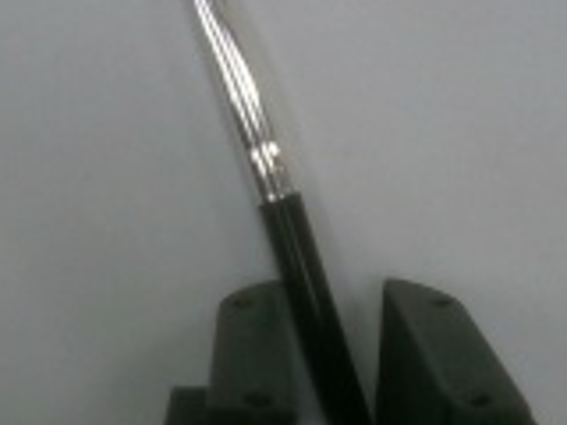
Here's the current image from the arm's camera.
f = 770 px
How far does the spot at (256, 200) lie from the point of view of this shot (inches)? 4.3 in
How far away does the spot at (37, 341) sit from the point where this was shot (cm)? 10.9 cm
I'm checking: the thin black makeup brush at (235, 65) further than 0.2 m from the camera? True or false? false
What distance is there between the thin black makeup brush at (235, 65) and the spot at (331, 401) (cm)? 4.7 cm
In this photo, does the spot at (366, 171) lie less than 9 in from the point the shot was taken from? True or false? true
